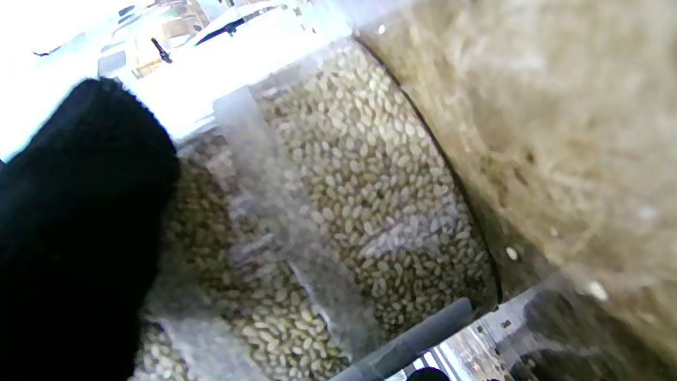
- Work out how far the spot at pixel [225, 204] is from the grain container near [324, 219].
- ~1.8 cm
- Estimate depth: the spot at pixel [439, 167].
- ~8.6 cm
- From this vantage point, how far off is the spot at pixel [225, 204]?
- ~8.7 cm
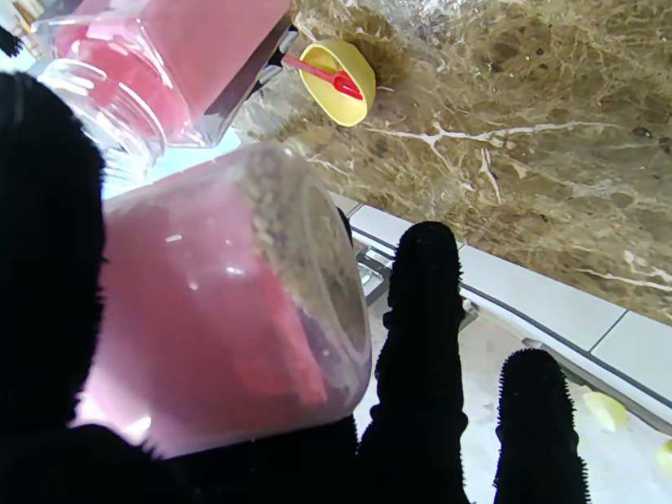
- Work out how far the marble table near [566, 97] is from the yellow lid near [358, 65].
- ~19.5 cm
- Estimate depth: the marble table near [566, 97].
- ~35.1 cm
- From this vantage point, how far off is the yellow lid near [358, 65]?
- ~45.8 cm
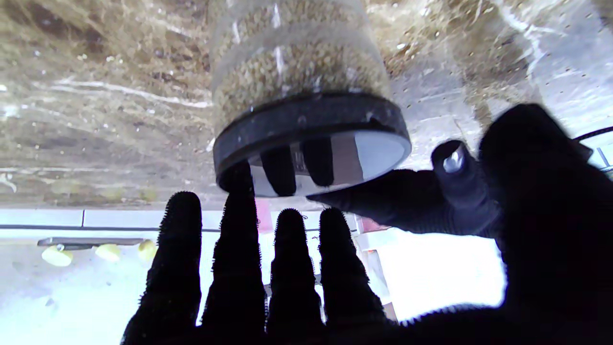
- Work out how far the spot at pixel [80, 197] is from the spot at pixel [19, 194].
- ~6.4 cm
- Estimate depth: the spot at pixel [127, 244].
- ~57.3 cm
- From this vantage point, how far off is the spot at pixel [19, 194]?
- ~33.6 cm
